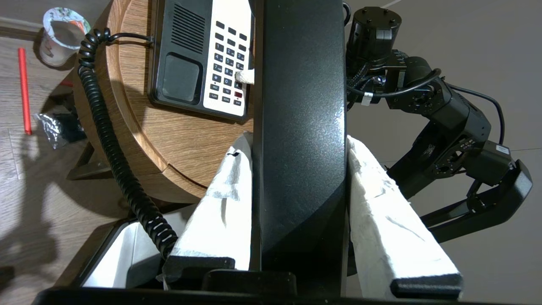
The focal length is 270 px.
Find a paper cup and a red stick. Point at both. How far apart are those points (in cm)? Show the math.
Paper cup: at (64, 34), depth ≈ 66.5 cm
Red stick: at (24, 89), depth ≈ 72.2 cm
Offset in the image plane ≈ 19.7 cm
Depth offset = 72.2 − 66.5 = 5.7 cm
Distance = √(offset in the image plane² + depth offset²) = √(19.7² + 5.7²) = 20.5 cm
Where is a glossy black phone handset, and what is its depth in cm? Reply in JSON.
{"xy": [300, 105], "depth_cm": 9.5}
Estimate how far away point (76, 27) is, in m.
0.652
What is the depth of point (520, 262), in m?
0.679
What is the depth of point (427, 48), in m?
0.846
